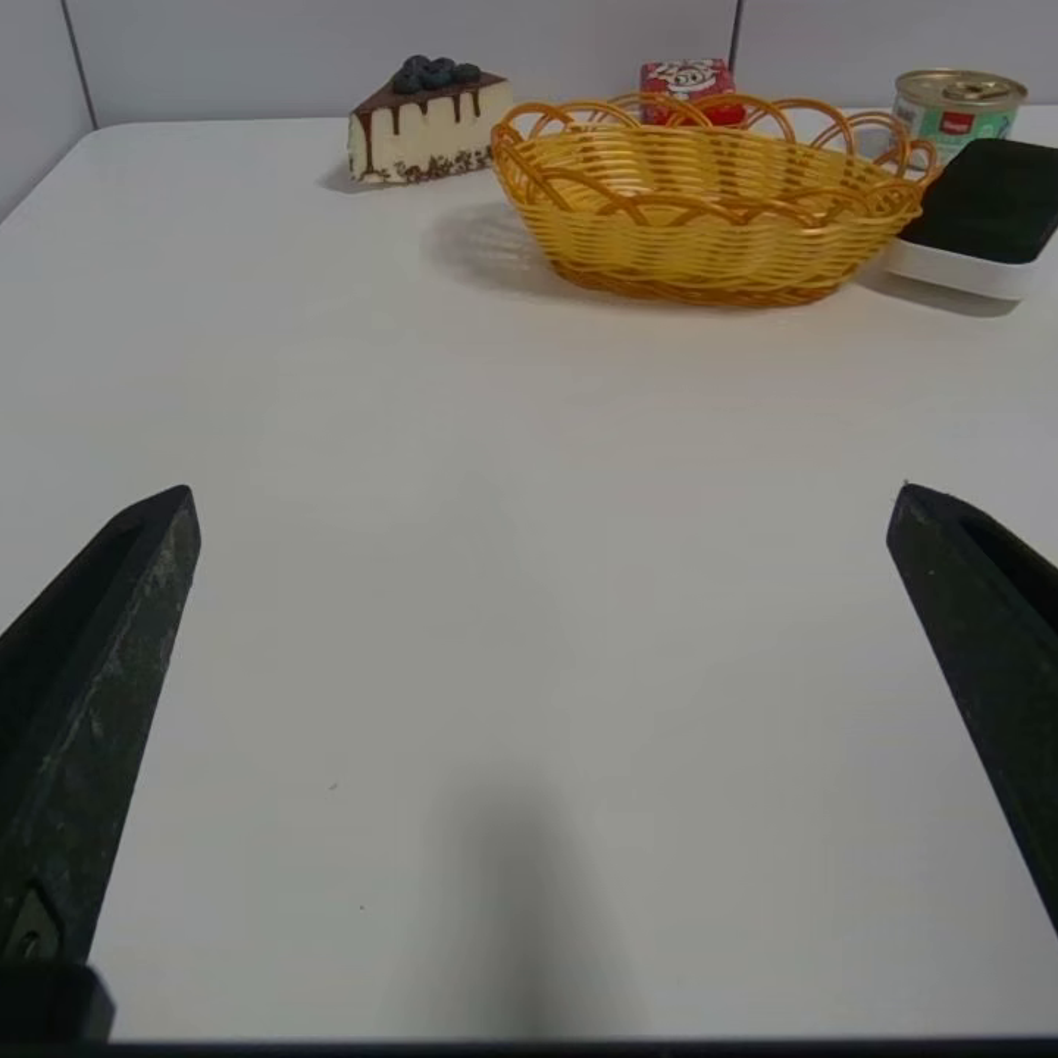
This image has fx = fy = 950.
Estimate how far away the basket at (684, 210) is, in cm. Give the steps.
True size: about 16.4 cm
Edge pixels: (510, 200), (920, 200)
Apparent size = 920 - 510 = 410 px
Distance from the camera = focal length * true size / apparent size = 950 * 16.4 / 410 = 38.0 cm
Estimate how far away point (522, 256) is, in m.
0.44
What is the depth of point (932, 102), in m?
0.49
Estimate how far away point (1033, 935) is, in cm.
19.7
